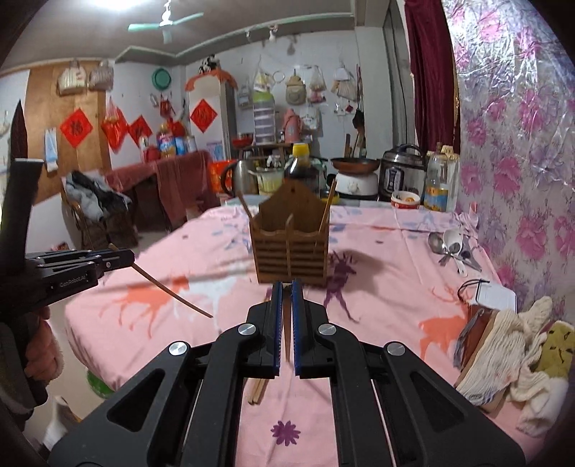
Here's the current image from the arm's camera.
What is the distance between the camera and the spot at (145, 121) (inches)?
87.8 in or so.
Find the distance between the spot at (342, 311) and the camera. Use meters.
Estimated at 0.353 m.
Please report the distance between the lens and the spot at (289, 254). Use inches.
Close to 16.3 in.
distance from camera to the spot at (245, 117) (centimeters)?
Estimated at 254.7 cm.
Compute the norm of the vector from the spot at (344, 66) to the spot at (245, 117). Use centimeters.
Roughly 139.8 cm.
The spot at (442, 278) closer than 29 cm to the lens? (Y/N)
N
